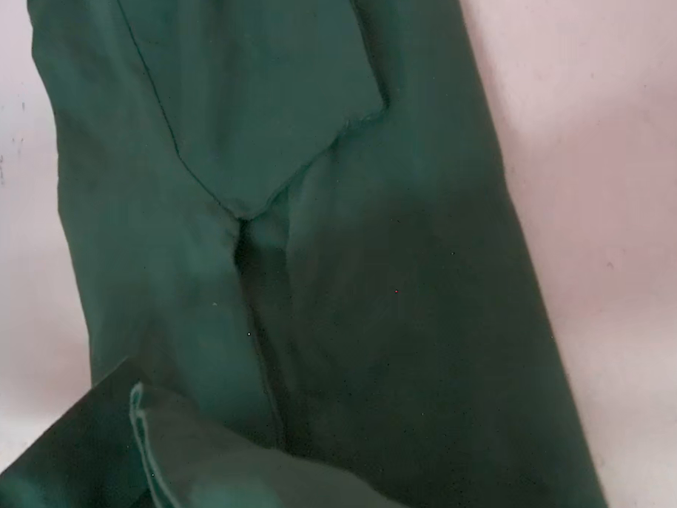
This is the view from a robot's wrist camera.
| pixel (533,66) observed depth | 21.0 centimetres |
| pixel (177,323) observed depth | 25.6 centimetres |
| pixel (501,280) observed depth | 19.7 centimetres |
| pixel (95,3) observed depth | 30.9 centimetres |
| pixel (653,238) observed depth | 18.5 centimetres |
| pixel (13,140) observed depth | 36.2 centimetres |
